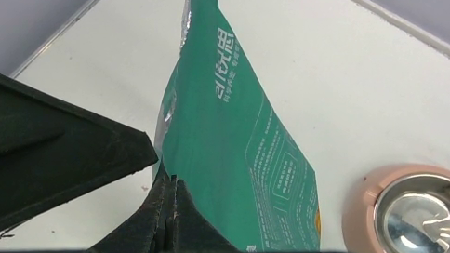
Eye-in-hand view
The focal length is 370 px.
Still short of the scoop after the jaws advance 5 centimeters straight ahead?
Yes
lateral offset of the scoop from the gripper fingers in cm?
right: 27.5
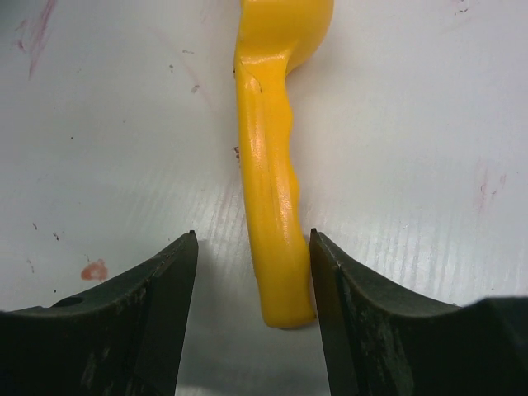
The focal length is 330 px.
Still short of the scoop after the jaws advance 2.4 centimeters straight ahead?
Yes
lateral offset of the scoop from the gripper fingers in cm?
right: 1.3
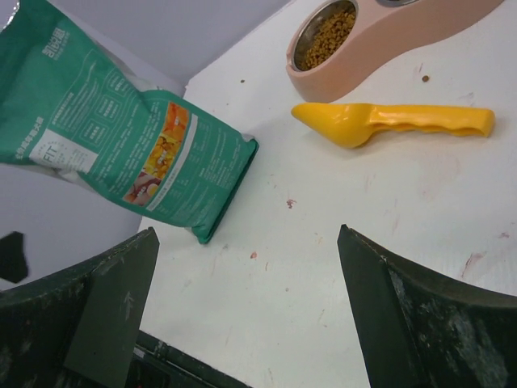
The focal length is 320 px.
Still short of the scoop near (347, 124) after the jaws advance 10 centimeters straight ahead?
Yes
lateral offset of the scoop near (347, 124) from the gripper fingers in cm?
right: 10.6
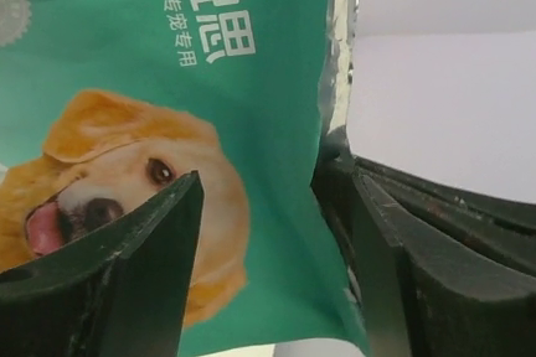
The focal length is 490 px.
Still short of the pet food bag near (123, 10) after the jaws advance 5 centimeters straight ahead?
Yes
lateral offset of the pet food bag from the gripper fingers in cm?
left: 5.7
